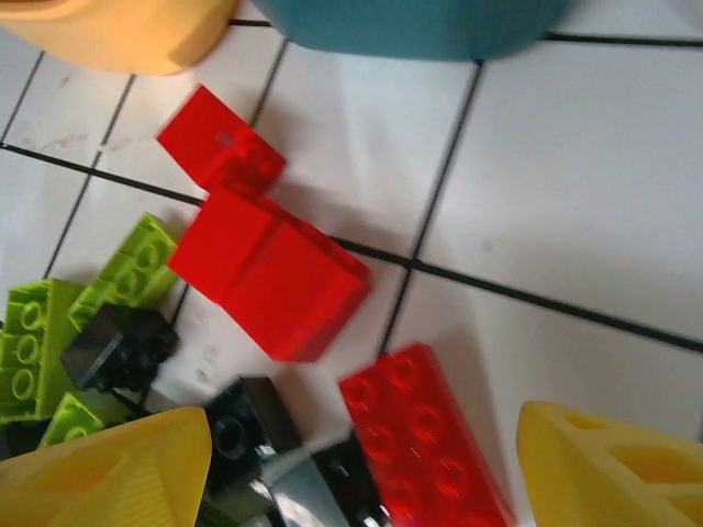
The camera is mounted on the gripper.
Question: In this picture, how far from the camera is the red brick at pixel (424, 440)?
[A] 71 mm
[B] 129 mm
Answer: B

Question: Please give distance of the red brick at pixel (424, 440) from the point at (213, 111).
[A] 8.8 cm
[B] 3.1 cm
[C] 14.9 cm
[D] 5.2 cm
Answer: C

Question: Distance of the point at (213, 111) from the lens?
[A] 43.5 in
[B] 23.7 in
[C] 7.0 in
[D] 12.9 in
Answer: C

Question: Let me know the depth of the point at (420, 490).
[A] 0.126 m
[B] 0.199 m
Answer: A

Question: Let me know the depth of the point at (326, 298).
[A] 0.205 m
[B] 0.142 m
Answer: B

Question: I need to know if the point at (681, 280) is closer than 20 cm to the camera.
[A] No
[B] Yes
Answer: B

